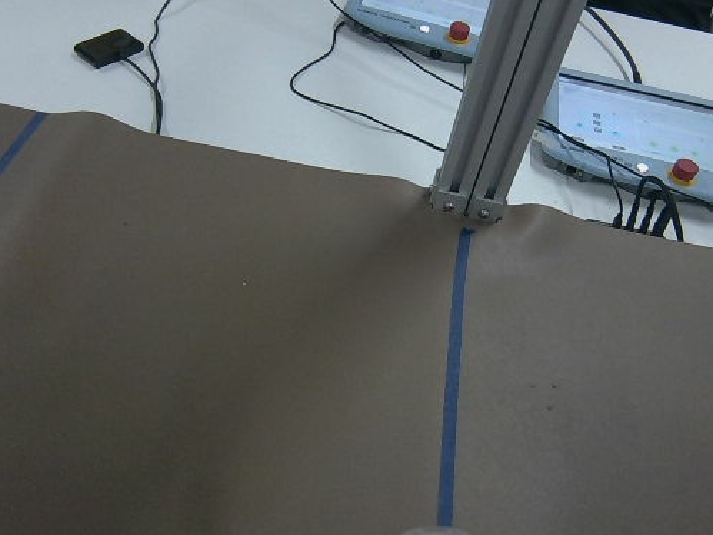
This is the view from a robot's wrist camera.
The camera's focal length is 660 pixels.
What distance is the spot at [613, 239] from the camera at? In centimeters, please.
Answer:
61.0 cm.
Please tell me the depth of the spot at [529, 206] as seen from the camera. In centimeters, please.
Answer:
61.6 cm.
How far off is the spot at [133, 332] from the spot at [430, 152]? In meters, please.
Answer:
0.476 m.
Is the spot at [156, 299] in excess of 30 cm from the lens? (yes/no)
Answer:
Yes.
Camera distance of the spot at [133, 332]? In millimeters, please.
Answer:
484 mm.
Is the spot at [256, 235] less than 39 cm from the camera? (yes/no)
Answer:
No.
